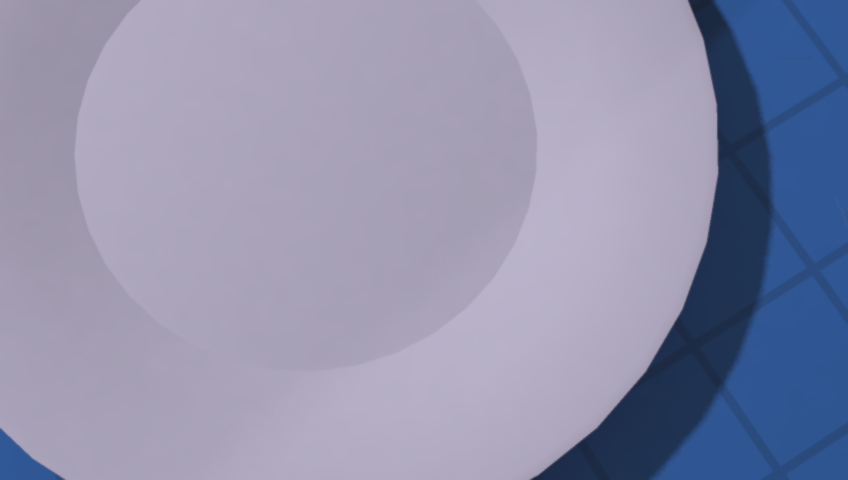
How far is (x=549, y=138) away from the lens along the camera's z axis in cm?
47.2

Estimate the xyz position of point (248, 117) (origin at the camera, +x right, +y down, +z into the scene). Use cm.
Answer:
(-5.2, -3.6, 47.4)

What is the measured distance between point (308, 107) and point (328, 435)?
9.9 cm

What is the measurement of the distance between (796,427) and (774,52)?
0.114 m

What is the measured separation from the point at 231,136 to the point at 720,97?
14.7 centimetres

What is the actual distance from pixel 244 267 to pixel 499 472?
0.313ft

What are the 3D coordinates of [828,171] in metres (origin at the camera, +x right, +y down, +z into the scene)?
(0.121, -0.020, 0.477)

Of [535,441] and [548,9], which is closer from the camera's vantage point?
[535,441]

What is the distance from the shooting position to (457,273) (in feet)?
1.518

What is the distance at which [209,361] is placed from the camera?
454mm

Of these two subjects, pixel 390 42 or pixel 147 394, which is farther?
pixel 390 42

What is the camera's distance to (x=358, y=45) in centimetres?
48.0

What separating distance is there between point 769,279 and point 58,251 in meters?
0.206

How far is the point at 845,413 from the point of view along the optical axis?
458mm

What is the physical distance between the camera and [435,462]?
1.432 feet

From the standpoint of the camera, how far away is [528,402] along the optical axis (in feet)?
1.449

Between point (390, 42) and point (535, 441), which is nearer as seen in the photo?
point (535, 441)

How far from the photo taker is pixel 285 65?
1.569ft

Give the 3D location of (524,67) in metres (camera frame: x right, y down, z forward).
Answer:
(0.030, -0.052, 0.479)

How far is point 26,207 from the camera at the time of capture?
46.0cm

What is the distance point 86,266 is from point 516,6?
5.86 inches
